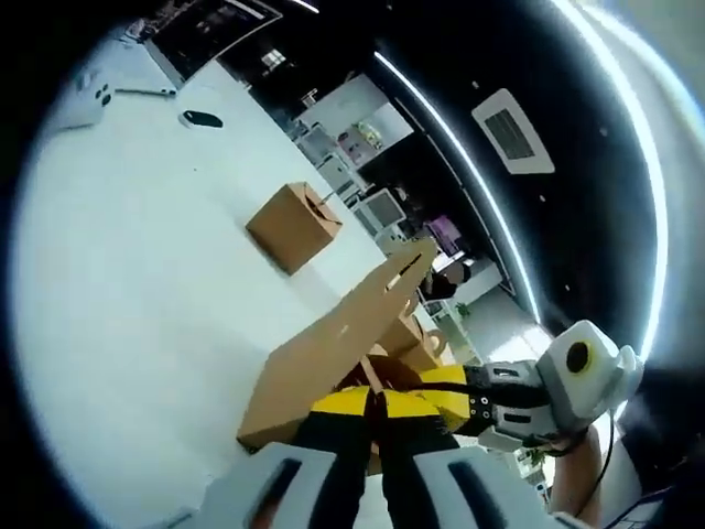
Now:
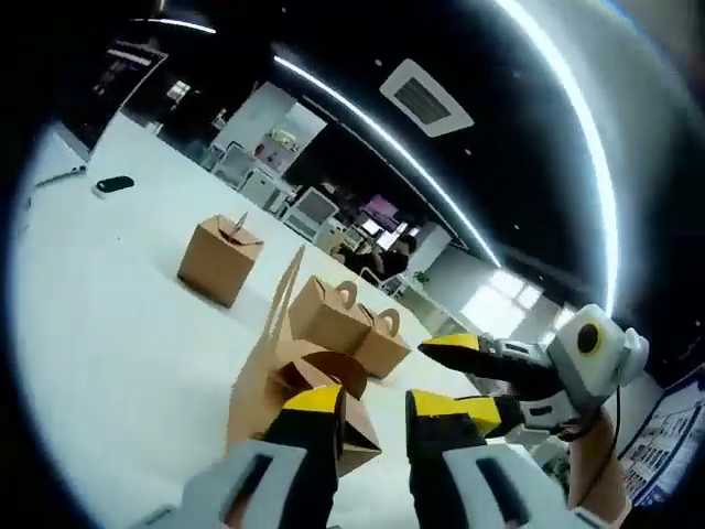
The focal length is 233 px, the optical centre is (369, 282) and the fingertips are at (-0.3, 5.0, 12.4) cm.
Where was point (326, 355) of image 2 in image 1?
[384, 359]
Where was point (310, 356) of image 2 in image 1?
[373, 357]
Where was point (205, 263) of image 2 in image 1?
[281, 225]
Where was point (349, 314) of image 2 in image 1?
[406, 323]
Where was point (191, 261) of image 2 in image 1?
[266, 218]
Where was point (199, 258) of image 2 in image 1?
[277, 217]
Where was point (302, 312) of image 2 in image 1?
[360, 305]
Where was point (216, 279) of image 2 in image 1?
[287, 243]
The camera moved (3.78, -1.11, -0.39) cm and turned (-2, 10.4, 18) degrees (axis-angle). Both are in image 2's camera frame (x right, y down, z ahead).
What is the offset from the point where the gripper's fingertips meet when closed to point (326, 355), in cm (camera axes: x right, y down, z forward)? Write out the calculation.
Same point in image 1: (384, 359)
Lens distortion: too large to triangulate
Estimated depth ~ 14.8 cm
Right of the camera ~ -2.8 cm
Down from the camera ~ 4.9 cm
Offset = (right, down, depth) - fingertips = (-2.8, 4.9, 14.8) - (-0.3, 5.0, 12.4) = (-2.5, -0.1, 2.4) cm
Between the fingers? no
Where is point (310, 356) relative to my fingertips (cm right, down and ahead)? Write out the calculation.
Same point in image 1: (373, 357)
Lens distortion: too large to triangulate
Estimated depth ~ 14.5 cm
Right of the camera ~ -3.9 cm
Down from the camera ~ 4.9 cm
Offset = (right, down, depth) - fingertips = (-3.9, 4.9, 14.5) - (-0.3, 5.0, 12.4) = (-3.6, -0.1, 2.1) cm
Between the fingers? no
